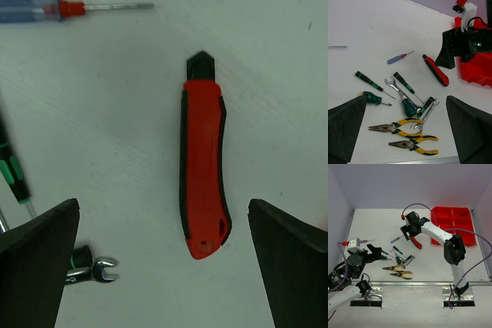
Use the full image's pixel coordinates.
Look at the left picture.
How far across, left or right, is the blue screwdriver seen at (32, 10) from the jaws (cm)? 8.6 to the left
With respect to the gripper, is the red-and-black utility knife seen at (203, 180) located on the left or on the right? right
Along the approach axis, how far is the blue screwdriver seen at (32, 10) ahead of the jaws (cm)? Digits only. 12.7
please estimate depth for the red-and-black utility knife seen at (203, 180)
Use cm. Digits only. 23.0
